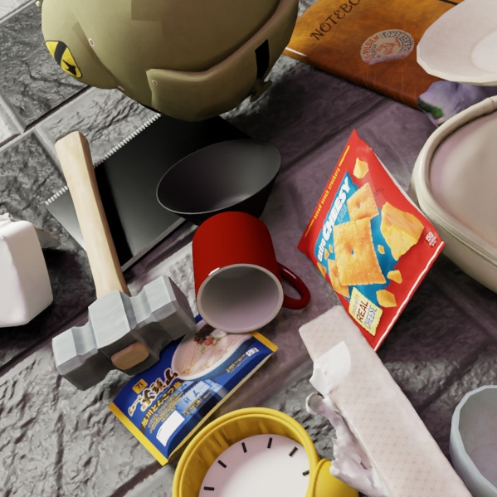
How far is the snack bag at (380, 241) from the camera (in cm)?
63.1
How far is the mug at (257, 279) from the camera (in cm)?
66.5
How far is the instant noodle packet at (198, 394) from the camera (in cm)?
65.1
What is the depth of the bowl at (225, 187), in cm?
73.5
